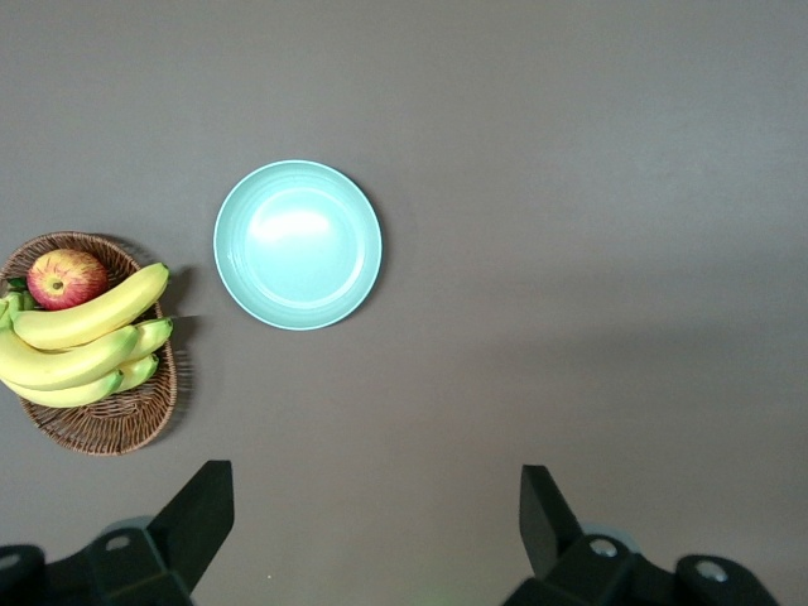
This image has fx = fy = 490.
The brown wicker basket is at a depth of sixty-two centimetres.
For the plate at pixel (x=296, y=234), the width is twenty centimetres.
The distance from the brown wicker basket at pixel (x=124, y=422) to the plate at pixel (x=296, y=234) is thirty-three centimetres.
